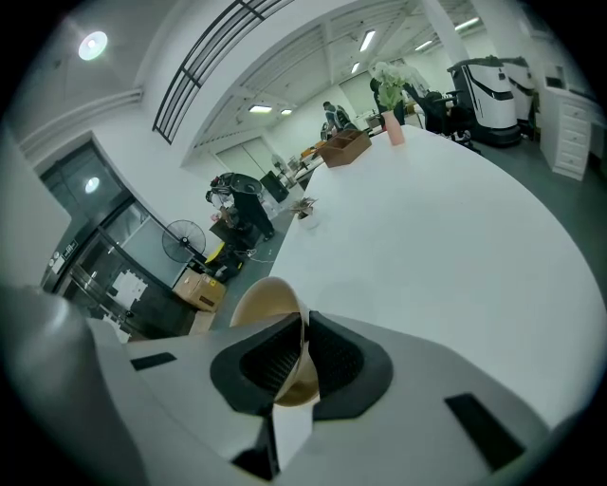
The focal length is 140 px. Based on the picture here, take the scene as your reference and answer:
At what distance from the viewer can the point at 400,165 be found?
344 millimetres

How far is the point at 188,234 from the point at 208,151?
2619 millimetres

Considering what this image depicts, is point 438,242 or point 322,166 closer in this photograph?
point 438,242

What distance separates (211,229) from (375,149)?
9.353ft

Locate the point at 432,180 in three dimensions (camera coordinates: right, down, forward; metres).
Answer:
(0.281, -0.139, 0.241)

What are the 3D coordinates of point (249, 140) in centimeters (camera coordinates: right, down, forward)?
(-205.9, -391.0, 455.3)

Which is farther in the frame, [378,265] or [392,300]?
[378,265]

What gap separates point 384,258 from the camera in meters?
0.211

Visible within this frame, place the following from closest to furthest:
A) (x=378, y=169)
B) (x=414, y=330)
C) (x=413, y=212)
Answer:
(x=414, y=330)
(x=413, y=212)
(x=378, y=169)

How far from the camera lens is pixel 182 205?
237.7cm

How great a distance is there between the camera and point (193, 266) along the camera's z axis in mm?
2510

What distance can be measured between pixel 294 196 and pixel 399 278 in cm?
395.6

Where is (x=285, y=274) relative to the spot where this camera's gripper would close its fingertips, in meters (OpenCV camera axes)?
(-0.040, 0.021, 0.231)

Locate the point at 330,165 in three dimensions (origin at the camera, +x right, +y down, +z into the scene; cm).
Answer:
(13.1, -39.3, 66.8)

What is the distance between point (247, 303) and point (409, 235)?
10.31 inches

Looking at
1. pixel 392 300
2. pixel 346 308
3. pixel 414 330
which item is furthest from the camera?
pixel 346 308

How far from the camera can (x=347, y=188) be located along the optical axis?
435 mm

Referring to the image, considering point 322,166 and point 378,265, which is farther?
point 322,166

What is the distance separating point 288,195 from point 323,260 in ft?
14.782

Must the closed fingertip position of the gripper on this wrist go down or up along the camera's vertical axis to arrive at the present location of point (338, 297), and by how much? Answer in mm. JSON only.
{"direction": "down", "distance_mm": 32}

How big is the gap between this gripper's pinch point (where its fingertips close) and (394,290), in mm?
143

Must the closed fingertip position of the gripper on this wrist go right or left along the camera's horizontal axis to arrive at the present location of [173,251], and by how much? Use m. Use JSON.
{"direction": "left", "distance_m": 2.363}

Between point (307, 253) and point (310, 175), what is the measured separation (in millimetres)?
2415

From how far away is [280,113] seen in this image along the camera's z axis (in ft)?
13.914

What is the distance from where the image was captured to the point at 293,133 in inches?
190.68

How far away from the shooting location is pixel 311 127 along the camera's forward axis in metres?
4.630

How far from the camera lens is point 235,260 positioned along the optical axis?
93.39 inches
